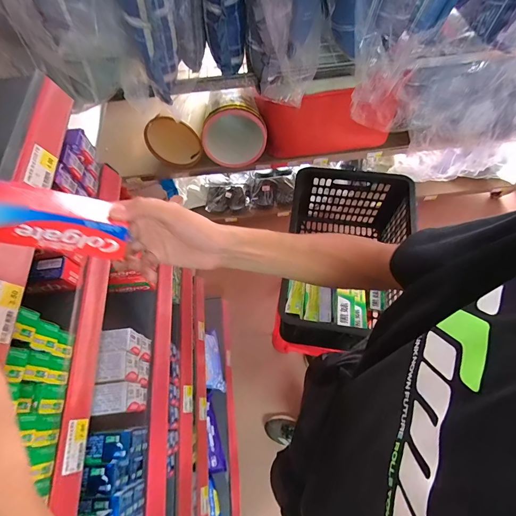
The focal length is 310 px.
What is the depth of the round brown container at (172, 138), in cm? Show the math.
Edge pixels: (145, 141), (201, 141)
True span: about 21.9 cm
Apparent span = 201 - 145 = 56 px
Distance = focal length * true span / apparent span = 310 * 21.9 / 56 = 121.2 cm
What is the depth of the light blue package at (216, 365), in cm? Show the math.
Edge pixels: (213, 331), (216, 390)
True span: about 23.5 cm
Apparent span = sqrt((216 - 213)^2 + (390 - 331)^2) = 59 px
Distance = focal length * true span / apparent span = 310 * 23.5 / 59 = 123.5 cm
